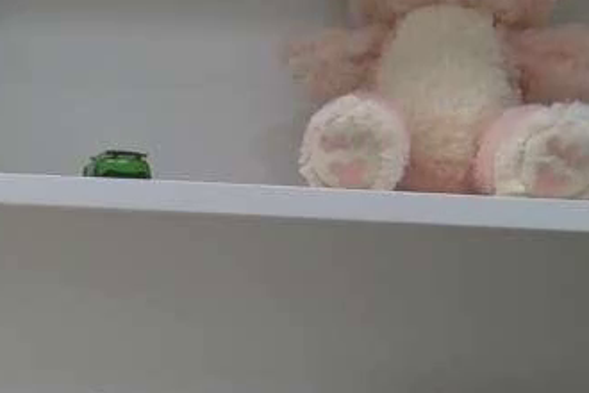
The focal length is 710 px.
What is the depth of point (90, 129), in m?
0.654
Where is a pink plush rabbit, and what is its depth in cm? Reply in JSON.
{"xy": [452, 90], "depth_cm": 49.9}
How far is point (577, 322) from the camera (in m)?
0.644
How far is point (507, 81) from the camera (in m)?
0.515
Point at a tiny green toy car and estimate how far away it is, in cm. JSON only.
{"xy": [127, 165], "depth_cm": 47.7}
